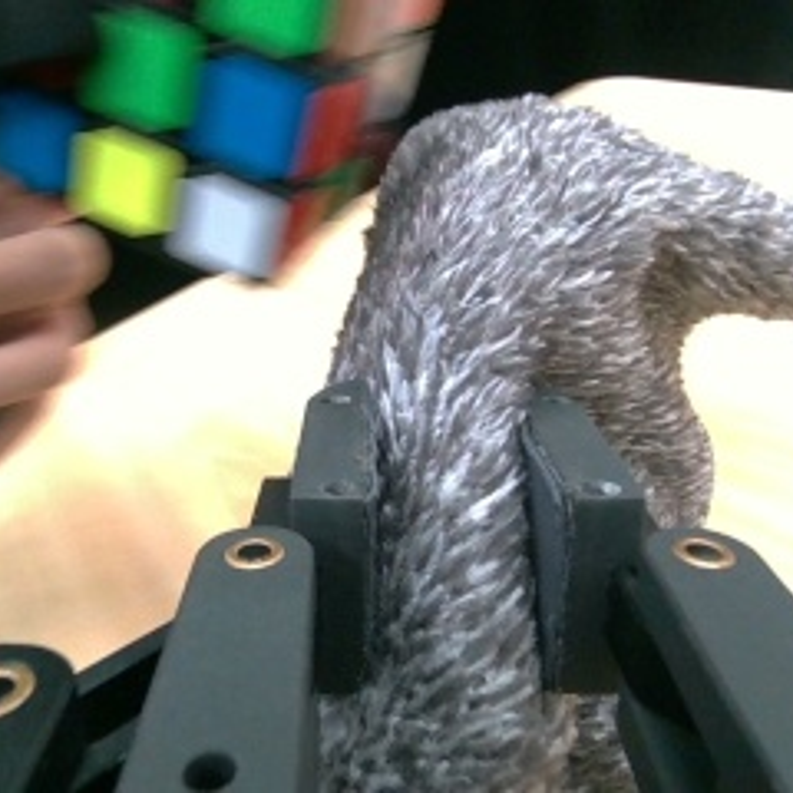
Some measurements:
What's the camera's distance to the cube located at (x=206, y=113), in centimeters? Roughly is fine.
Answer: 11cm.
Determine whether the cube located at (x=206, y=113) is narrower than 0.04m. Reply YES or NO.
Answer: YES.
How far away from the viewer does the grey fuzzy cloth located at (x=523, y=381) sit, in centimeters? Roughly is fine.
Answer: 9cm.
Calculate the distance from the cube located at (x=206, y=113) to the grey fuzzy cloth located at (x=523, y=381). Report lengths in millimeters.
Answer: 61mm.
